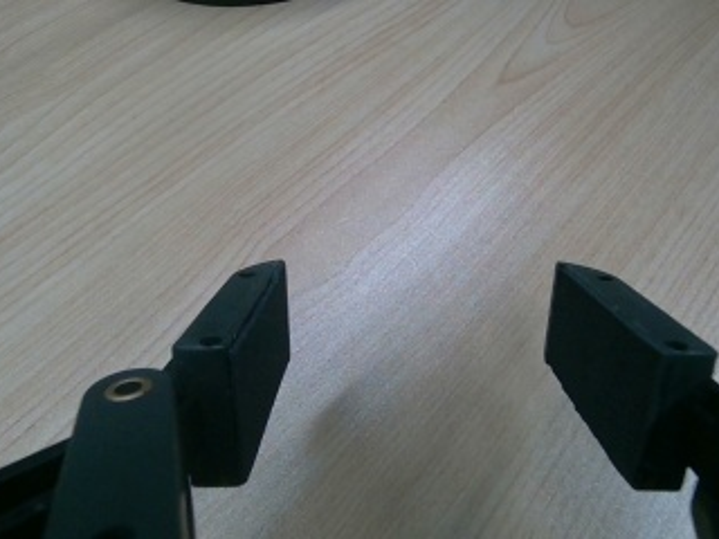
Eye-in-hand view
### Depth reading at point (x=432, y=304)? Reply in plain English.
Estimated at 133mm.

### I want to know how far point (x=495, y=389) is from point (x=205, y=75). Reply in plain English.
Estimated: 162mm.

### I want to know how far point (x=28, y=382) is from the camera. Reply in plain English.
It's roughly 130mm from the lens.

